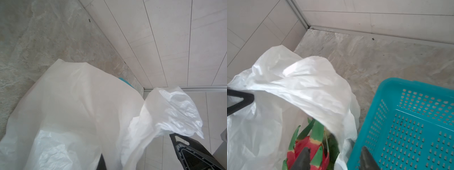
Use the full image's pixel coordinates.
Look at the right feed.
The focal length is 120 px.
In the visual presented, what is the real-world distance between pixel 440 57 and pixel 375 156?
0.34 meters

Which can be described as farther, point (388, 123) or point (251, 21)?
point (251, 21)

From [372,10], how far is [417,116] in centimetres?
35.0

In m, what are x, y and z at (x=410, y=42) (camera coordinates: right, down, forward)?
(0.244, -0.140, 0.426)

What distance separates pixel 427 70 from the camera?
36.9 centimetres

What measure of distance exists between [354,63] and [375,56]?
82 mm

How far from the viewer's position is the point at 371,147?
29.9cm

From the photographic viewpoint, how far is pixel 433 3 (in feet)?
1.03

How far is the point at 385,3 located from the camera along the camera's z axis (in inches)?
14.91

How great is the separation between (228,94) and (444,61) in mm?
543

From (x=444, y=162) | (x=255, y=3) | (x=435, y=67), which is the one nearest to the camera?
(x=444, y=162)

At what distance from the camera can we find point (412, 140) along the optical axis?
0.31m

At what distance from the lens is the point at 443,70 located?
0.35m

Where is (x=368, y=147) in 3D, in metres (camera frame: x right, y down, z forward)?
(0.066, 0.138, 0.282)

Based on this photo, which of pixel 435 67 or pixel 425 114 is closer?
pixel 425 114

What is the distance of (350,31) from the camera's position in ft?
1.82

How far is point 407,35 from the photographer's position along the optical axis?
16.73 inches

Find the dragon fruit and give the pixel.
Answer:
[300,144]
